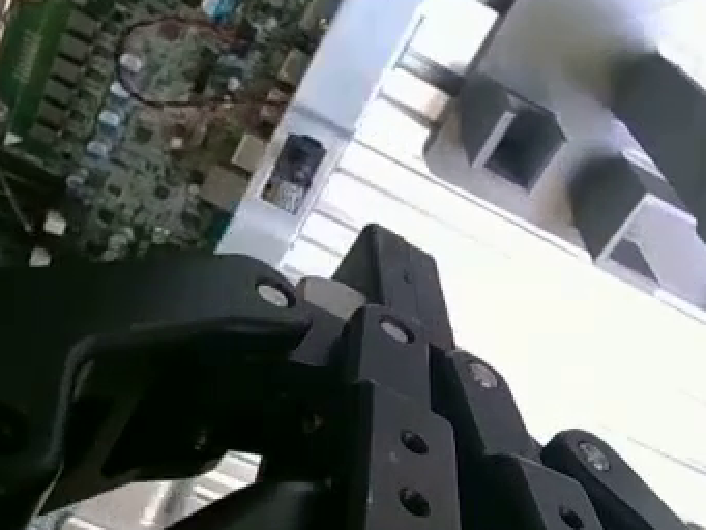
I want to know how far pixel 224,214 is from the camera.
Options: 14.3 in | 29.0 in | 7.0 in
14.3 in
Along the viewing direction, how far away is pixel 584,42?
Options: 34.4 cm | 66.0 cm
34.4 cm
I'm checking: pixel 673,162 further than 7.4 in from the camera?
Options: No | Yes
Yes
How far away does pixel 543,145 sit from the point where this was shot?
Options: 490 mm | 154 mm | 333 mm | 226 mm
333 mm
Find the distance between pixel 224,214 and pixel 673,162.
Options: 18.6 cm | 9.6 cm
18.6 cm
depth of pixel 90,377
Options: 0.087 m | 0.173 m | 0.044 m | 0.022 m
0.087 m
